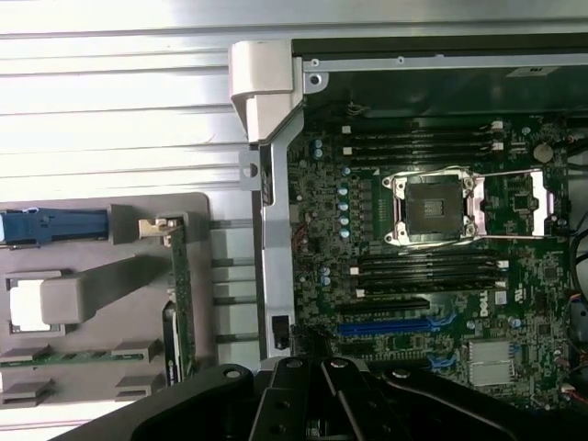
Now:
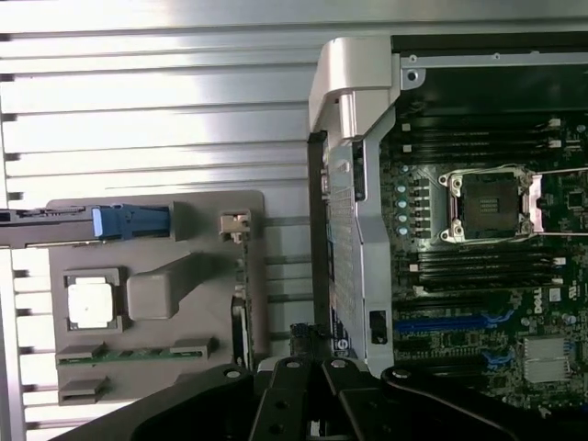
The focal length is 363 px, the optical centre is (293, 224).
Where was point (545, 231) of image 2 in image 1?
[489, 234]
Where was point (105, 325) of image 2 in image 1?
[47, 328]
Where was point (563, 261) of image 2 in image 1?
[506, 264]
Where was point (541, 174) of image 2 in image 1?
[484, 176]
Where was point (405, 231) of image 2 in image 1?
[347, 233]
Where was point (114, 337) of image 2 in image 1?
[57, 340]
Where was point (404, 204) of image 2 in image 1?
[346, 207]
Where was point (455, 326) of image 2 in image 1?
[399, 329]
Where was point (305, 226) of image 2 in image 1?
[250, 229]
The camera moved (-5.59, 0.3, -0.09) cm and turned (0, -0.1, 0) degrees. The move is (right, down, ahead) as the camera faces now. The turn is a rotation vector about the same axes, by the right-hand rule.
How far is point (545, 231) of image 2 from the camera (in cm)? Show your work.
Match in image 1: (489, 234)
Lens distortion: small
Without the rotation = (489, 234) rotated by (0, 0.1, 0) degrees = (490, 234)
Shift in x = 490 - 545 = -55 px
Pixels from centre = 490 - 293 = 197 px
Depth = (focal length × move right - pixels from centre × move ahead) / shift = (363 × (-5.59) - 197 × (-0.09)) / (-55) = (-2029.17 - (-17.73)) / (-55) = -2011.44 / (-55) = 36.6 cm
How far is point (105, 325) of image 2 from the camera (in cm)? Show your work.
Match in image 1: (47, 328)
Lens distortion: small
Without the rotation = (47, 328) rotated by (0, 0.1, 0) degrees = (48, 328)
Shift in x = 48 - 105 = -57 px
Pixels from centre = 48 - 293 = -245 px
Depth = (focal length × move right - pixels from centre × move ahead) / shift = (363 × (-5.59) - (-245) × (-0.09)) / (-57) = (-2029.17 - 22.05) / (-57) = -2051.22 / (-57) = 36.0 cm
